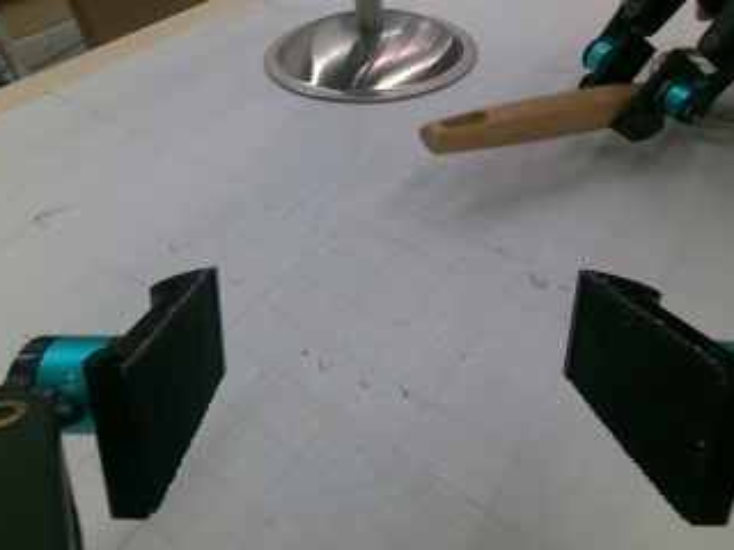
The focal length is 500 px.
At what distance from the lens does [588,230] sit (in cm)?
22.4

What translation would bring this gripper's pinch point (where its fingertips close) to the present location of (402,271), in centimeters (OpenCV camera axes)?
(1.0, -0.9, 9.6)

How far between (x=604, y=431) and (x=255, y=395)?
114 mm

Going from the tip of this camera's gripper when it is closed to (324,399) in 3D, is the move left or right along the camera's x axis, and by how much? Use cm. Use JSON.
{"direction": "left", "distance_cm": 1.9}

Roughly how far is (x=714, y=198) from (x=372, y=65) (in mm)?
210

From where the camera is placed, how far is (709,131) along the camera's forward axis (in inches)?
10.98

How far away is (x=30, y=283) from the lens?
209 millimetres

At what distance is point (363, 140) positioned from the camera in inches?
11.05

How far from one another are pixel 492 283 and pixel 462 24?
10.96 inches

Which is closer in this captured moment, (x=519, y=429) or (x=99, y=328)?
(x=519, y=429)

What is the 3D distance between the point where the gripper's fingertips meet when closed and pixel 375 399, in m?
0.064

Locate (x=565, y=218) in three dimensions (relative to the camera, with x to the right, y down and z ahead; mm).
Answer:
(90, -26, 230)

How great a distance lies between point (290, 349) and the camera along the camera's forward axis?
183 millimetres

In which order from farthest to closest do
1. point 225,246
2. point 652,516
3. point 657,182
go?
point 657,182
point 225,246
point 652,516

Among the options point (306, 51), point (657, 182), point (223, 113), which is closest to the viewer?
point (657, 182)

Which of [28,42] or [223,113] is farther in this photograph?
[28,42]

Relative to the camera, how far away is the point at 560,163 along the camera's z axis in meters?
0.261

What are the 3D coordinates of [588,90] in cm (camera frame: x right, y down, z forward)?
(10.6, -8.9, 24.2)

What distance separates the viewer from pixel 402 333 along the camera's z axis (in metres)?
0.187

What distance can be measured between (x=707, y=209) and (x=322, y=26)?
0.925 ft

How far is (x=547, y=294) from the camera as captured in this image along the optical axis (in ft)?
0.654

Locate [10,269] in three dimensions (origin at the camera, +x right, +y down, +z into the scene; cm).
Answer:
(-16.0, -0.3, 21.5)

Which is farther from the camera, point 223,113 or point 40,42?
point 40,42

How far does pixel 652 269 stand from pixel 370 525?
0.153 m

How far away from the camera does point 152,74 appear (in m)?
0.349

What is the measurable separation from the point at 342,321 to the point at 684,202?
17.1 cm

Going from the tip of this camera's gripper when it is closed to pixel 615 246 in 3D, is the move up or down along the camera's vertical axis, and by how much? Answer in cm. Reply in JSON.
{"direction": "up", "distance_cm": 2.0}
